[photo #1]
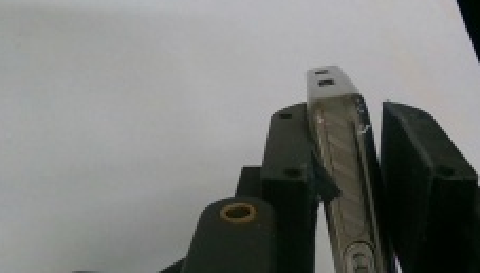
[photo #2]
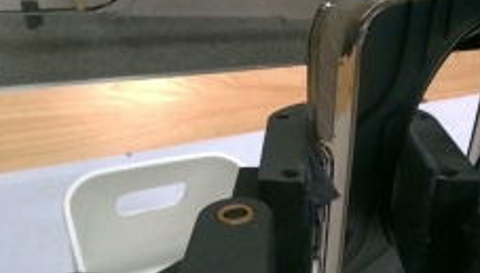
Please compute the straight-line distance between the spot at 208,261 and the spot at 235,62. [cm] The Euclidean distance from the spot at 208,261 to the spot at 235,62 measures 155 centimetres.
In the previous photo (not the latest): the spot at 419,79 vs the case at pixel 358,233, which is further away From the camera's viewpoint, the farther of the spot at 419,79 and the case at pixel 358,233 is the spot at 419,79.
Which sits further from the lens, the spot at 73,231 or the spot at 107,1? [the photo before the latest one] Of the spot at 107,1 and the spot at 73,231, the one sitting further away is the spot at 107,1.
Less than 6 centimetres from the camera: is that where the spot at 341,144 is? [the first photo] nope
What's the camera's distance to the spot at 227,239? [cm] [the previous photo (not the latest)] The distance from the camera to the spot at 227,239 is 7 centimetres.
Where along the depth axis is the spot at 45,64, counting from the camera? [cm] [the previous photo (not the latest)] Along the camera's viewing axis, the spot at 45,64 is 19 centimetres out.
